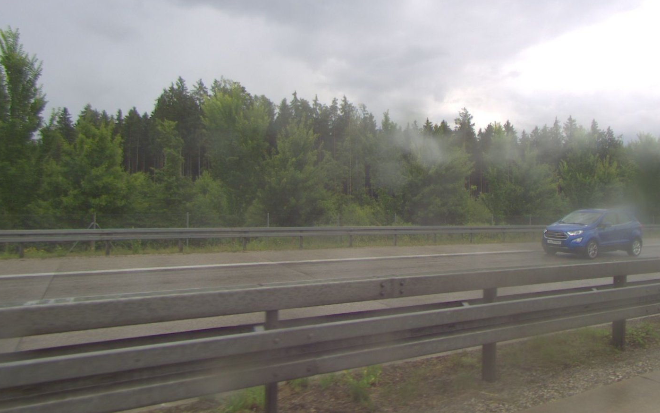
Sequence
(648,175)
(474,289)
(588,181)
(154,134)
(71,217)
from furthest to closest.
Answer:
1. (648,175)
2. (588,181)
3. (154,134)
4. (71,217)
5. (474,289)

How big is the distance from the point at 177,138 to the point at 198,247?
5.46 m

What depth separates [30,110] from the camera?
1669cm

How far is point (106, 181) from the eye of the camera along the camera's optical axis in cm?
1621

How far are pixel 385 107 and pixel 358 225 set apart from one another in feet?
22.6

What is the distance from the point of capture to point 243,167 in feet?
61.0

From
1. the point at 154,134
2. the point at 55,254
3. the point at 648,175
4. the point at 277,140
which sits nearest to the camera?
the point at 55,254

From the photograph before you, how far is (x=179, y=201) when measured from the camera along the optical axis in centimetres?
1878

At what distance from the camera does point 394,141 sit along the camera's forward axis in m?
22.0

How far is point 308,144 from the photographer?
20.4m

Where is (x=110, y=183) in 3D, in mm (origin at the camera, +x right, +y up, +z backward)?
(-7420, 773, -16503)

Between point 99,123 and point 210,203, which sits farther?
point 210,203

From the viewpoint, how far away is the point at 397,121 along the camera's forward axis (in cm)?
2184

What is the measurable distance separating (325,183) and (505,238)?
27.9 ft

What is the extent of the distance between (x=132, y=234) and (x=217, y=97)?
6.33 meters

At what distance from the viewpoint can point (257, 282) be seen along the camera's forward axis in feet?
10.7

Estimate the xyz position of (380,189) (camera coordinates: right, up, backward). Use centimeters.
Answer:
(241, 76, -2202)

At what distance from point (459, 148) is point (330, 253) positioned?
1347 centimetres

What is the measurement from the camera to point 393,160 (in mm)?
21640

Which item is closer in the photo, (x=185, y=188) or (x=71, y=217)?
(x=71, y=217)

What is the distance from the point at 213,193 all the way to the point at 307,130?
15.1 feet

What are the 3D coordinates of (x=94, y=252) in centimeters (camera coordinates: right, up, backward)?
(-654, -123, -1358)

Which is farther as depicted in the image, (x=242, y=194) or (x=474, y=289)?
(x=242, y=194)
